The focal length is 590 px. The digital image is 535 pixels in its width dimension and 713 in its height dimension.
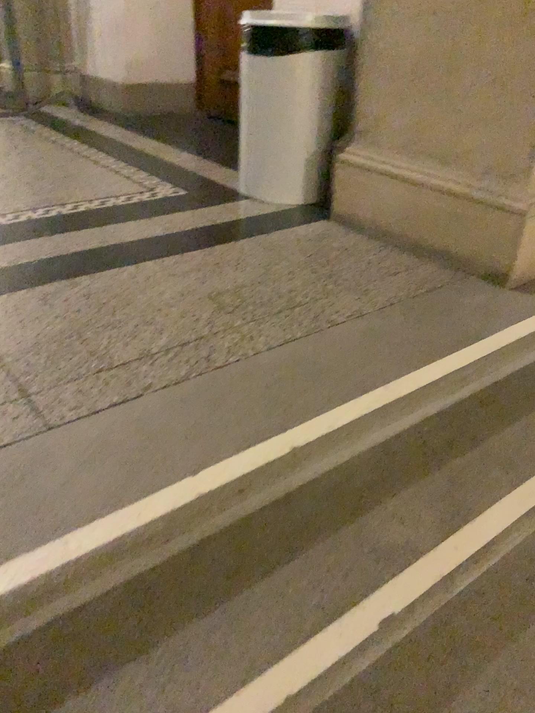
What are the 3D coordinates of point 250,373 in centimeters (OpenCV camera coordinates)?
(-4, 6, 143)

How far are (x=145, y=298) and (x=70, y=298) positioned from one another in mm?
217

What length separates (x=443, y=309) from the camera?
1758 millimetres

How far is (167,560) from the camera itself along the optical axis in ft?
3.74

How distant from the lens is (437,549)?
3.86 ft

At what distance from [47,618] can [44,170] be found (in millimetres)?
2581

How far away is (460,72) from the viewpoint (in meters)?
1.83

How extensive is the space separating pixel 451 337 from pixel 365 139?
0.97 metres

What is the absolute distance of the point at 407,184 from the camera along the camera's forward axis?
6.81 ft

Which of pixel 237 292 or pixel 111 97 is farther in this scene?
pixel 111 97

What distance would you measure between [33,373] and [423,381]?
3.05ft

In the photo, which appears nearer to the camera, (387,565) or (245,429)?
(387,565)

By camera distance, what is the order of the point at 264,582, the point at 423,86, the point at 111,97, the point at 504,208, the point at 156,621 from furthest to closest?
the point at 111,97 → the point at 423,86 → the point at 504,208 → the point at 264,582 → the point at 156,621

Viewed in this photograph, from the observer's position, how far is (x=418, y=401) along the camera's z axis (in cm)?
143

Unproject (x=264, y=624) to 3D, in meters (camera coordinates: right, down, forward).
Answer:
(0.00, 0.48, 1.02)

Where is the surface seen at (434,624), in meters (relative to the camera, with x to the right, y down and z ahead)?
(0.35, 0.57, 1.22)

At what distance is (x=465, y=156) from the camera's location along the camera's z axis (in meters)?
1.88

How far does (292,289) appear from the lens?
184cm

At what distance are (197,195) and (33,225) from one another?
758 mm

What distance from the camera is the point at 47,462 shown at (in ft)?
3.71

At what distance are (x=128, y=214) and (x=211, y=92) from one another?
2.31 metres

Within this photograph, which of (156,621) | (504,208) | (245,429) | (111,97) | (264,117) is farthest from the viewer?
(111,97)
